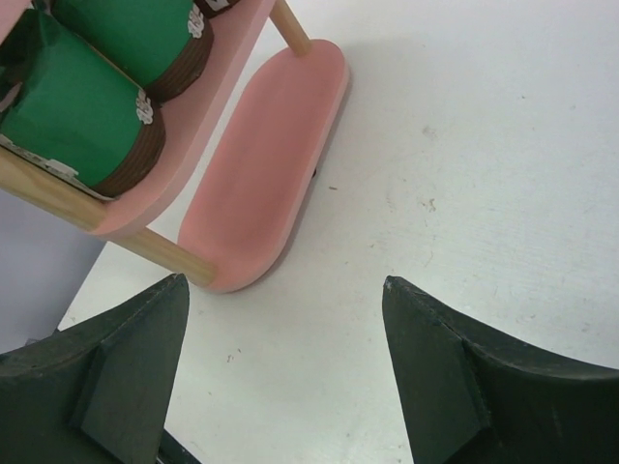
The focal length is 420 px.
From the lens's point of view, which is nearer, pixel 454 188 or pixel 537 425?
pixel 537 425

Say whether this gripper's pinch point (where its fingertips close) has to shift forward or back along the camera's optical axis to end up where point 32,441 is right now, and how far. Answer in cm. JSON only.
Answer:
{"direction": "back", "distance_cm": 9.1}

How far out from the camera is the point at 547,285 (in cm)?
36.3

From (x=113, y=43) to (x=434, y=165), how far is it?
0.340 metres

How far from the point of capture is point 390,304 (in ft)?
0.459

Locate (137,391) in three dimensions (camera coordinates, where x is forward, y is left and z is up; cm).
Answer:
(9.8, 4.1, -3.8)

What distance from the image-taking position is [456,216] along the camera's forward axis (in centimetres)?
43.0

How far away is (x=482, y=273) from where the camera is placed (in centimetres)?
39.4

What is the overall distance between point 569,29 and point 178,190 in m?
0.446

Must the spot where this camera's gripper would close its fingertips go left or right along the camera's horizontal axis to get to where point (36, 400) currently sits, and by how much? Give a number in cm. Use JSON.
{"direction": "left", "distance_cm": 3.0}

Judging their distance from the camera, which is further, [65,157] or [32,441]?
[65,157]

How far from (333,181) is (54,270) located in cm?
51.7

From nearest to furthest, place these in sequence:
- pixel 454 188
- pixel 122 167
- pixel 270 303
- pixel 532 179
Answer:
pixel 122 167 → pixel 532 179 → pixel 454 188 → pixel 270 303

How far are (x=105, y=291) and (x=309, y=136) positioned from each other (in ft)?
1.346

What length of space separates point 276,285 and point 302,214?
96mm

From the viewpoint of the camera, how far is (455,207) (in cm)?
43.5

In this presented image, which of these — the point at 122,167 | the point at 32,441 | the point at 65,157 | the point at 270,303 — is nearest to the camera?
the point at 32,441

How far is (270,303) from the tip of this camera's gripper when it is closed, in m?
0.354

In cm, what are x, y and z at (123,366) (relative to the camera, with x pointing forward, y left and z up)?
(8.9, 4.0, -2.9)

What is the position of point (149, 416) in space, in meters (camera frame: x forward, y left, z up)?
(0.107, 0.042, -0.048)

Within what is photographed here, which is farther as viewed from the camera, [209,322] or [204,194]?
[204,194]

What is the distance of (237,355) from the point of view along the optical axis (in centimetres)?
48.5

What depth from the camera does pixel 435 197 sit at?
450 millimetres

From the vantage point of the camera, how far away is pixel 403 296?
12.4 centimetres

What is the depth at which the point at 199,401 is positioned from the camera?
483 mm

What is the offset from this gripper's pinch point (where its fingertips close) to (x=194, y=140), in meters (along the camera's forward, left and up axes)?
(0.221, 0.093, 0.099)

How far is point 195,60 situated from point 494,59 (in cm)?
33.7
